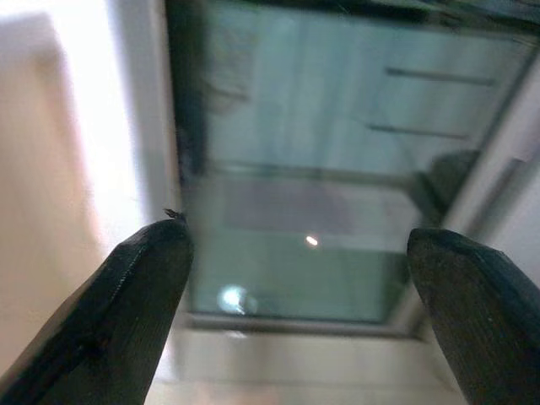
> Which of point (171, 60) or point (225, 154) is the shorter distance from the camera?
Point (171, 60)
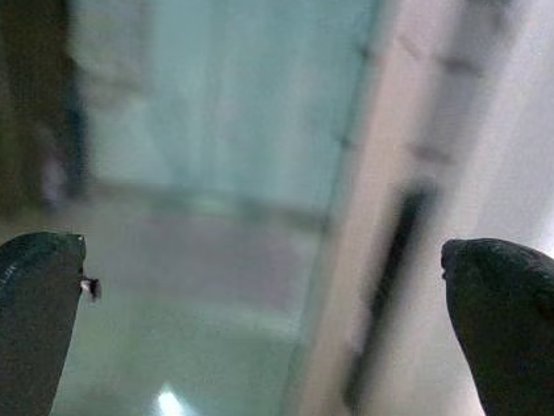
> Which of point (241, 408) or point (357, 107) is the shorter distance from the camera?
Point (357, 107)
